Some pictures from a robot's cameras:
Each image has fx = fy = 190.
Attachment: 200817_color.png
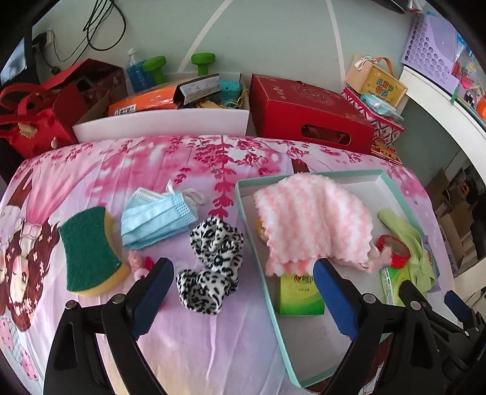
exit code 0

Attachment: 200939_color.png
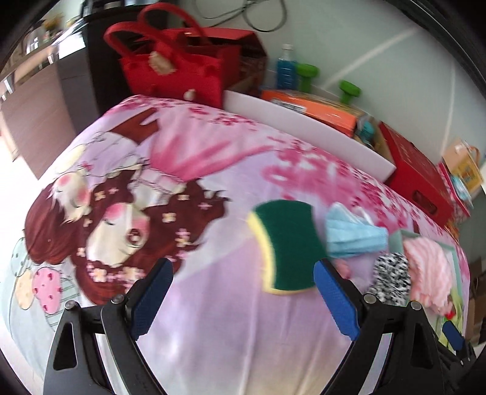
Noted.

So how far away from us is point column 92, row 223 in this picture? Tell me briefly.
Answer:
Point column 92, row 223 sits about 17.1 cm away.
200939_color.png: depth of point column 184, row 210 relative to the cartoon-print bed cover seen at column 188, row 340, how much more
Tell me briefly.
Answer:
About 7.3 cm further away.
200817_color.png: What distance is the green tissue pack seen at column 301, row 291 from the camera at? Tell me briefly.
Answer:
15.3 cm from the camera.
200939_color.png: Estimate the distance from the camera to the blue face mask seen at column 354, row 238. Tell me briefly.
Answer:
Approximately 18.7 cm.
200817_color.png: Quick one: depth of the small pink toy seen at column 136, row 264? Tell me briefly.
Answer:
About 14.9 cm from the camera.
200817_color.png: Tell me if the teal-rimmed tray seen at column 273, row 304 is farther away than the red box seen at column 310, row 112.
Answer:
no
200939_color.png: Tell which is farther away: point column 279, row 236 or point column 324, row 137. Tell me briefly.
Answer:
Point column 324, row 137 is further away.
